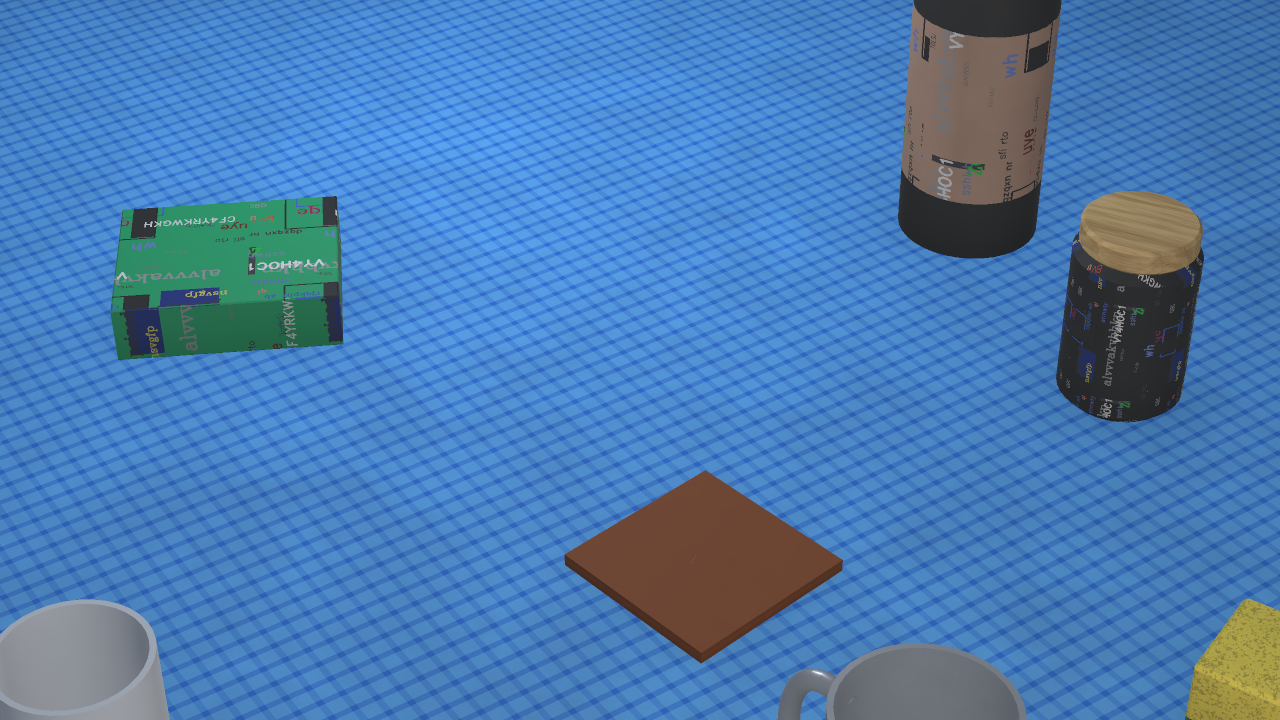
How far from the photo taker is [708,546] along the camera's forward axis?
1.23 m

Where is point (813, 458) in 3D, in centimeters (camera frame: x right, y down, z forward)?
(9.6, 5.5, 129.7)

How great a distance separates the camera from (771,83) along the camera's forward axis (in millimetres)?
1640

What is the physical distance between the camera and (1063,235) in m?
1.48

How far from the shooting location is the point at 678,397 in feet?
4.41

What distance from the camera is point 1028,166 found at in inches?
56.38

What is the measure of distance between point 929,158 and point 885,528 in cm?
28.5

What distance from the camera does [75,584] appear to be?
1.21m

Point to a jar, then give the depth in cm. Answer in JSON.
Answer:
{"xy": [1130, 306], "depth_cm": 126.9}

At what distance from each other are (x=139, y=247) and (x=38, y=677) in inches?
16.36

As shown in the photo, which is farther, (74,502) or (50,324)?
(50,324)

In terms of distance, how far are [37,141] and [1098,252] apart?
0.73 m

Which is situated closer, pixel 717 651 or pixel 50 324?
pixel 717 651

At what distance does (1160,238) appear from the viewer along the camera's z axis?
1.26m

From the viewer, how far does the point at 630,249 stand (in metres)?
1.47

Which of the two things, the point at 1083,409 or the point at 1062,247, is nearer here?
the point at 1083,409

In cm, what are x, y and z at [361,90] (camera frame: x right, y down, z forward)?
(-19.5, -18.9, 163.4)

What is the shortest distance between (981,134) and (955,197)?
0.157 feet
